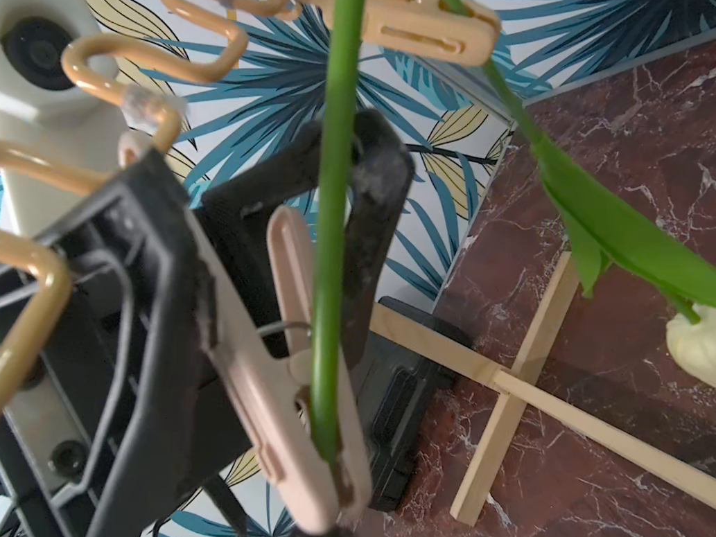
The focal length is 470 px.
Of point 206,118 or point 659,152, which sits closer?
point 659,152

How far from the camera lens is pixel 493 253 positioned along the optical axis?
0.638 metres

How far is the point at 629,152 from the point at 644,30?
5.67 inches

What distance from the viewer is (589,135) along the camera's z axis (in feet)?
1.893

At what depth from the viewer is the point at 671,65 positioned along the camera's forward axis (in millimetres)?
513

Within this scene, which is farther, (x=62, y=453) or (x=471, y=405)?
(x=471, y=405)

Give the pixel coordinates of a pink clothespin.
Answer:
(275, 423)

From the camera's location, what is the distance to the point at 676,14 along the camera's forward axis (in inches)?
20.45

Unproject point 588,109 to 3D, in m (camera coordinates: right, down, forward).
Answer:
(0.274, -0.178, 0.600)

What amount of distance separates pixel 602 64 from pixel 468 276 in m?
0.297

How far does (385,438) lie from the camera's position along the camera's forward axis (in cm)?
58.3

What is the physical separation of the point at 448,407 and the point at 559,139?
0.344m

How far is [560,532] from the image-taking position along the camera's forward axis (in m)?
0.394

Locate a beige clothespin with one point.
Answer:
(417, 24)

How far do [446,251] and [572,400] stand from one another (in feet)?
1.277

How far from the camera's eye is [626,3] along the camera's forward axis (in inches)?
20.90

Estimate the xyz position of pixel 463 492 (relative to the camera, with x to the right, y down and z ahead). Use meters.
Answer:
(0.102, 0.207, 0.468)

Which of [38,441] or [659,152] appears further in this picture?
[659,152]

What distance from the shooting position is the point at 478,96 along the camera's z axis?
77.9 cm
